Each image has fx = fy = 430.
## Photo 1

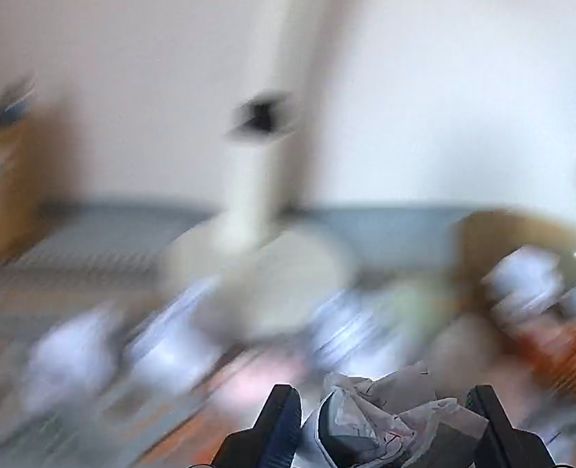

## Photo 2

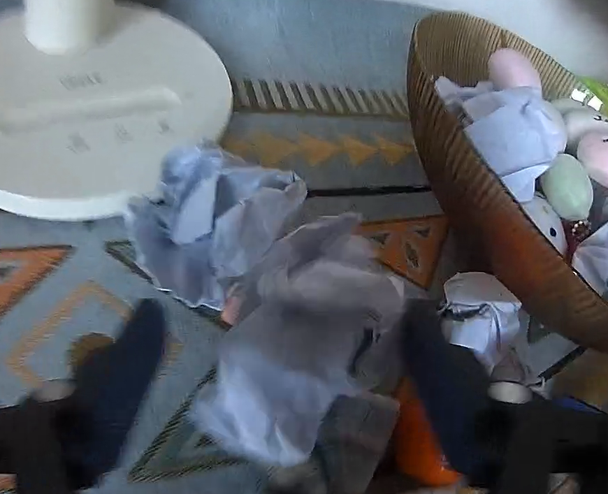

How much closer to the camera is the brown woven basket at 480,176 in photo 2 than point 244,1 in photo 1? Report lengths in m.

0.186 metres

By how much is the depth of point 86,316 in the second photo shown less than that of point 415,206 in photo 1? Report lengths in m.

0.343 metres

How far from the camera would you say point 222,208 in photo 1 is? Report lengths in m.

0.450 metres

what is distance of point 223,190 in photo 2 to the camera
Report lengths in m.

0.135 metres

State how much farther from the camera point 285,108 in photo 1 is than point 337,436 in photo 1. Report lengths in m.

0.245 metres

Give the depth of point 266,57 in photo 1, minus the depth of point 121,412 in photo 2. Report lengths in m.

0.233 metres

